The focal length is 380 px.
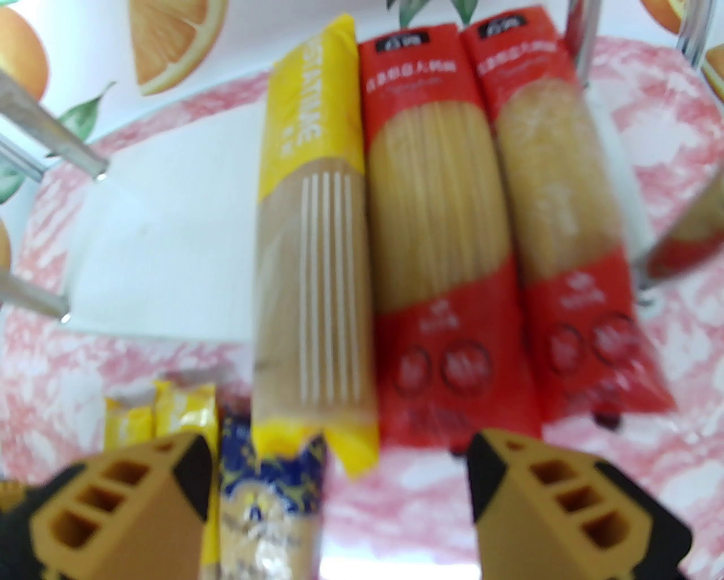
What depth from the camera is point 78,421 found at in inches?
12.87

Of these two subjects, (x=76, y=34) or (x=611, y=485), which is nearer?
(x=611, y=485)

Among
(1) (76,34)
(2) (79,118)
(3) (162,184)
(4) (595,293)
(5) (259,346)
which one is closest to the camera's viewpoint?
(4) (595,293)

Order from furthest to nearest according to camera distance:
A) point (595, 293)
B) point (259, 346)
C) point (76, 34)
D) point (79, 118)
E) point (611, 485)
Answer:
point (79, 118) → point (76, 34) → point (259, 346) → point (595, 293) → point (611, 485)

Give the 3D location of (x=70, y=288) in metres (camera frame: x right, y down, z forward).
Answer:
(-0.263, 0.014, 0.297)

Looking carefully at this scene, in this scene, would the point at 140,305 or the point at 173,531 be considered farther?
the point at 140,305

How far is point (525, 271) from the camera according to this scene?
157mm

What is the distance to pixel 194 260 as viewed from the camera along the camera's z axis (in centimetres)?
25.3

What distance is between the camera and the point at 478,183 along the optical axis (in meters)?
0.170

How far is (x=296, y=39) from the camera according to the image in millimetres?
386

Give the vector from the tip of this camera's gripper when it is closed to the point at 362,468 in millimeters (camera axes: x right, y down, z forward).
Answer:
(7, 33, 53)

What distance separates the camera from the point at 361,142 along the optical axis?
0.208 metres

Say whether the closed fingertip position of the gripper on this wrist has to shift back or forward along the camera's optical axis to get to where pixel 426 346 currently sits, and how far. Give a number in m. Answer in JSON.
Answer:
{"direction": "forward", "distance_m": 0.060}

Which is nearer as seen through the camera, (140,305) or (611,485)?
(611,485)

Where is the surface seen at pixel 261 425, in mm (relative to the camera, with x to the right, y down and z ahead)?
(-37, 71, 166)

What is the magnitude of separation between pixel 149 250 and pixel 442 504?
287mm

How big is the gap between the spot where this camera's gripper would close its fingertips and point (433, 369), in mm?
66

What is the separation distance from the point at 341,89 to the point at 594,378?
0.678ft

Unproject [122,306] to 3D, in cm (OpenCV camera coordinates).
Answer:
(-17.4, 2.6, 26.4)

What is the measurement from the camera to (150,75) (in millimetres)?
424

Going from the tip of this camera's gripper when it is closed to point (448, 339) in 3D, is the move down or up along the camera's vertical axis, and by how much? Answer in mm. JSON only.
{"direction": "up", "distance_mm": 23}

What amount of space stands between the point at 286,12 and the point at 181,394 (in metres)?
0.406

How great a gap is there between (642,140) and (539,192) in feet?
0.727

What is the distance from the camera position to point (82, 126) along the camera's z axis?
49.9 centimetres

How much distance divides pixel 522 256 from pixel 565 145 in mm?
61

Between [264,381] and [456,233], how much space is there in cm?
11.1

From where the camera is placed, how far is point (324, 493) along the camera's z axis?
236 mm
